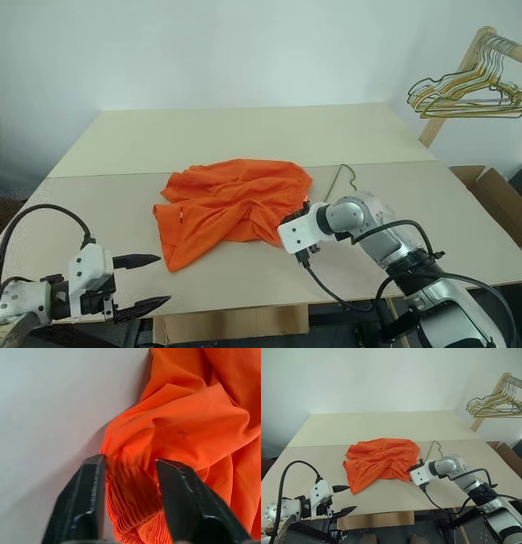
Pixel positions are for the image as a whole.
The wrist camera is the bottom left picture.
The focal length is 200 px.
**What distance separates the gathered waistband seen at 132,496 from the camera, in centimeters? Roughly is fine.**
10

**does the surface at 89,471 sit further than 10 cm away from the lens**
no

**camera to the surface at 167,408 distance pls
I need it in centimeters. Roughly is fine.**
11

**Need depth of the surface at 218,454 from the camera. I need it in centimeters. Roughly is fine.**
12

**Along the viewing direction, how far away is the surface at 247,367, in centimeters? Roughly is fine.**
14

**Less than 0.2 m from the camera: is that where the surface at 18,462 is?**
yes

